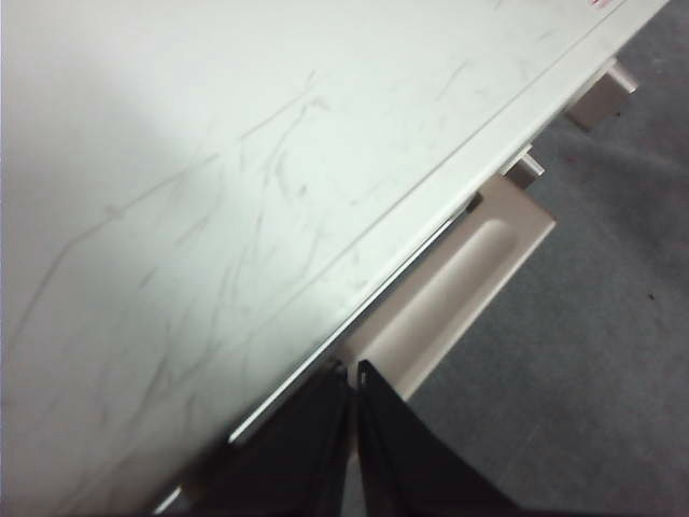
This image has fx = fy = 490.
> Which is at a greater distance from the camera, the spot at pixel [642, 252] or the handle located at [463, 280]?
spot at pixel [642, 252]
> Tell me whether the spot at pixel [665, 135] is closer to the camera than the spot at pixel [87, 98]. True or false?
False.
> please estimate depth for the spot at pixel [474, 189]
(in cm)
14.5
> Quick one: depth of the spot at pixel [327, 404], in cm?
9.7
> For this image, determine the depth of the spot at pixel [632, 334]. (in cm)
38.3
